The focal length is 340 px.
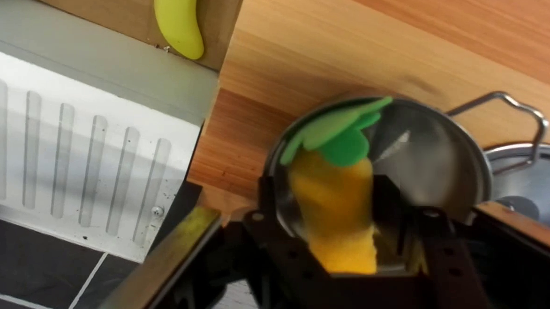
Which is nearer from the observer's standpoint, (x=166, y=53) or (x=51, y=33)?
(x=51, y=33)

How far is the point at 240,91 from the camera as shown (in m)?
0.184

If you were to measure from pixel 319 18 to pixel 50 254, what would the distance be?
222 millimetres

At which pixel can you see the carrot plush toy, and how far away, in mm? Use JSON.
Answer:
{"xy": [337, 210], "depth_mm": 159}

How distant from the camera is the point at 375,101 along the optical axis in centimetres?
16.0

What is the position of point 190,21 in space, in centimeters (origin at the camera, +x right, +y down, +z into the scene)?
(-6.3, -9.8, 25.4)

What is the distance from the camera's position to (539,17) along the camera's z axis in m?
0.165

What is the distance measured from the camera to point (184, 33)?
0.848 feet

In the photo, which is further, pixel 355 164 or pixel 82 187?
pixel 82 187

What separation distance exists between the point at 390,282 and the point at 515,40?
146 mm

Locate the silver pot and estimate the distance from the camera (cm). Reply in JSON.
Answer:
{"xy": [438, 170], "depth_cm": 17.8}

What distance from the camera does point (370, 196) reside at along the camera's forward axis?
0.163m

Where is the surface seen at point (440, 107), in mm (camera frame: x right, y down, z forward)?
(90, -25, 189)

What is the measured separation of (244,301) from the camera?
9.63 inches

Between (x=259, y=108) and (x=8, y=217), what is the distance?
19.0cm

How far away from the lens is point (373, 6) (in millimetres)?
165

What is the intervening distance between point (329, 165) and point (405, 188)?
55 mm

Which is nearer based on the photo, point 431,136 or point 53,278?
point 431,136

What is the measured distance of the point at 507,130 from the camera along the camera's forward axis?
0.632 ft
